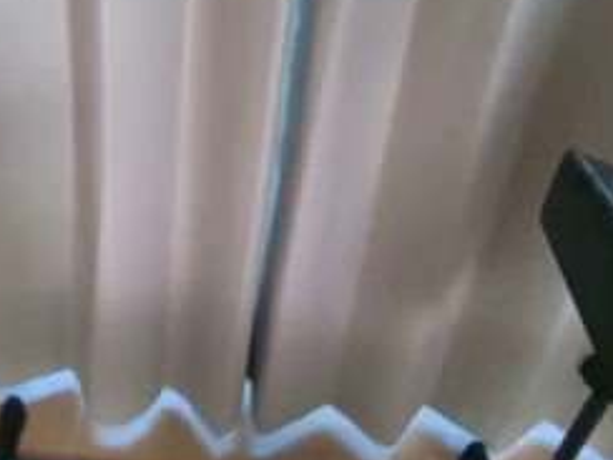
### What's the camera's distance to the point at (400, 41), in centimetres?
about 92.1 cm

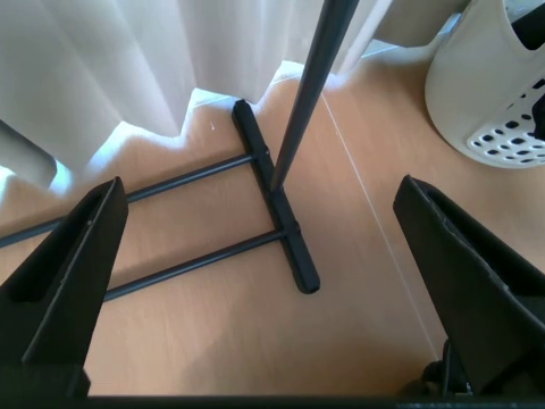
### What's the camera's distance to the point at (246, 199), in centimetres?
about 75.3 cm

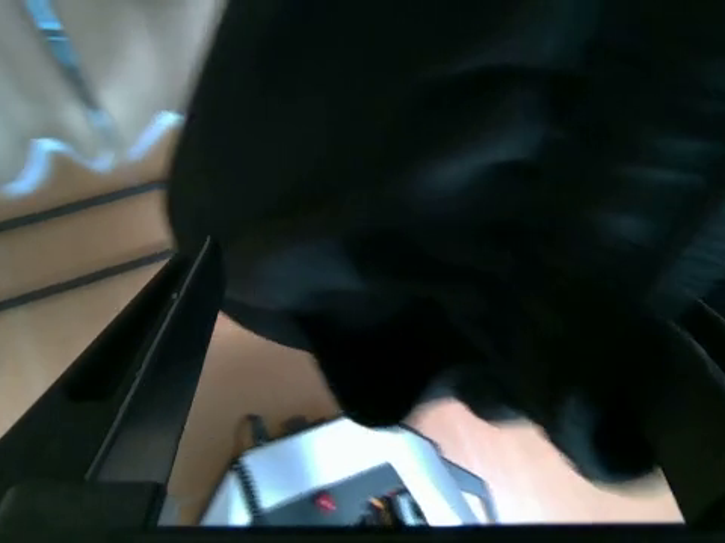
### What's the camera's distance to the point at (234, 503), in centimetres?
about 81.2 cm

